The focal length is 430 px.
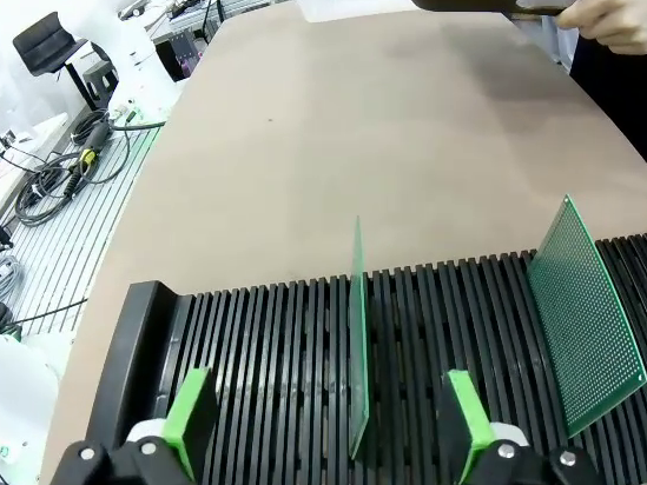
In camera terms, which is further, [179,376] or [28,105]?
[28,105]

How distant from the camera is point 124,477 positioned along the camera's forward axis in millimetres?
84

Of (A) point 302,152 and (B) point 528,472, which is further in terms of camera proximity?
(A) point 302,152

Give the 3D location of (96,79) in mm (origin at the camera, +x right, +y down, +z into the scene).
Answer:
(-1843, -1352, 2923)

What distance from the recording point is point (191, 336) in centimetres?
30.3

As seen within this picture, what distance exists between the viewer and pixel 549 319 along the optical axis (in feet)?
0.772

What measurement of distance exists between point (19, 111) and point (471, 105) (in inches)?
52.15

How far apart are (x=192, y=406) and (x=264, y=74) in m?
0.628

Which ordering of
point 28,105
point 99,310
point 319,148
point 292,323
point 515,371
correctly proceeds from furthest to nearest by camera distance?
point 28,105 → point 319,148 → point 99,310 → point 292,323 → point 515,371

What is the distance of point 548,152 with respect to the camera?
1.245 feet

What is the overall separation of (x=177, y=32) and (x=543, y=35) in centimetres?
219.3

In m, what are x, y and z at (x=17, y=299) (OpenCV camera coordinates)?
(-0.589, 0.102, 0.656)

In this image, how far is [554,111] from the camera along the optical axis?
1.393 ft

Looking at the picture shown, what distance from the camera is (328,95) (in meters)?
0.546

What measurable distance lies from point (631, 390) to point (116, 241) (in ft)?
1.599

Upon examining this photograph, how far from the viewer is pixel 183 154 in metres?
0.538

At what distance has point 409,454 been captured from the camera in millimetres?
218

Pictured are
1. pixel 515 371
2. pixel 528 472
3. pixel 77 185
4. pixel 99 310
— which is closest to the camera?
pixel 528 472

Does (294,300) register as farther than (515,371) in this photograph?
Yes

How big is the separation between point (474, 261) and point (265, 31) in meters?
0.739

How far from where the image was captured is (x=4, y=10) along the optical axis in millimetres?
2119

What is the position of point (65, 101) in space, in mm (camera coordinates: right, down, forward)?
(-2165, -1215, 2964)

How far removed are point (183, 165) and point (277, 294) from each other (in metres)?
0.290
